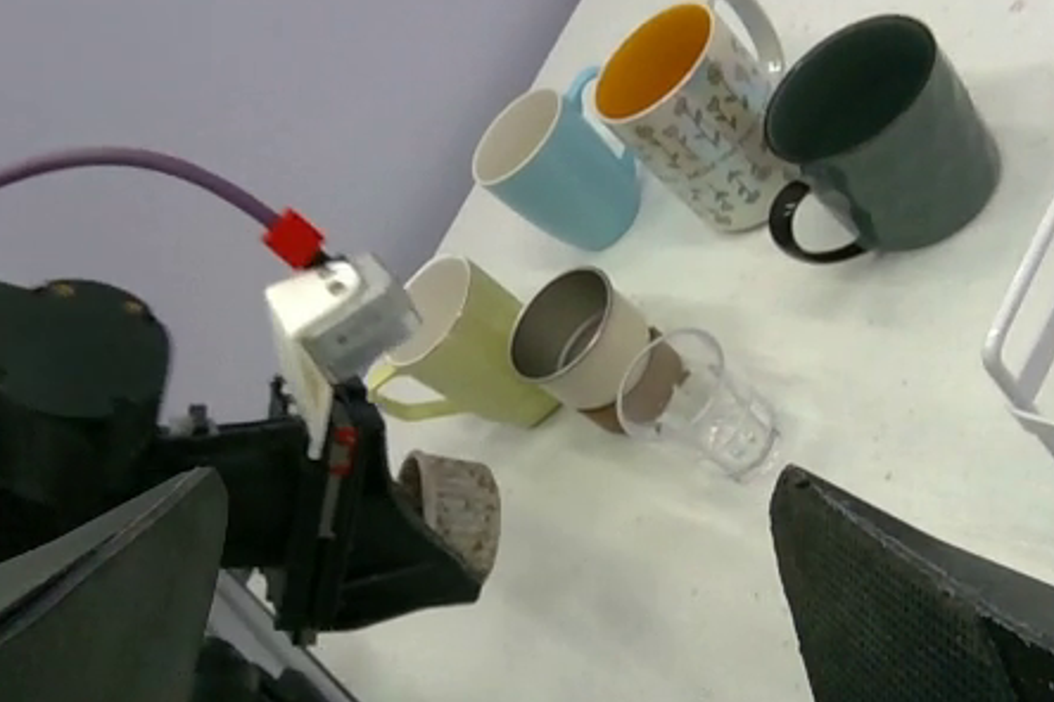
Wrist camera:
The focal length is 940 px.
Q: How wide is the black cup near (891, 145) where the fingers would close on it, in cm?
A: The black cup near (891, 145): about 9.4 cm.
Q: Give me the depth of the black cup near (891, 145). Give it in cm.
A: Depth: 42.6 cm.
